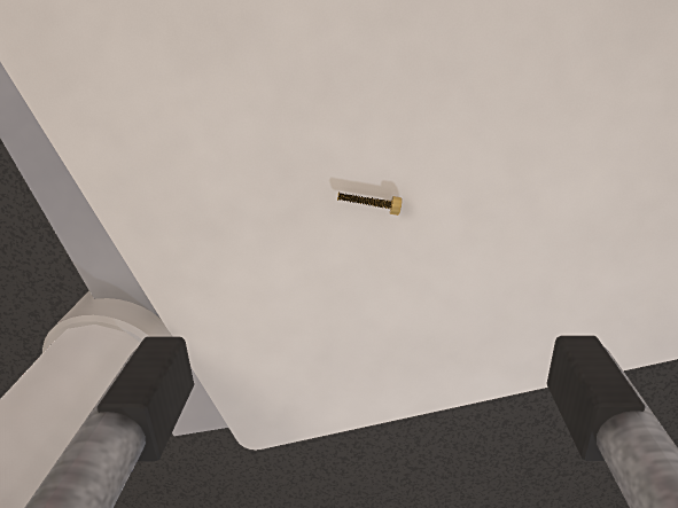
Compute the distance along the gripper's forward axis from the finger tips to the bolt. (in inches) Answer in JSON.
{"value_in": 7.2}
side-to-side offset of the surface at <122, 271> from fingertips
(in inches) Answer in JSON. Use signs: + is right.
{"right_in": -6.7}
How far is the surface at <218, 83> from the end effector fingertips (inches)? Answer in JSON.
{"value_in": 8.3}
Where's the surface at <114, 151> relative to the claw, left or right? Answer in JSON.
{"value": "left"}
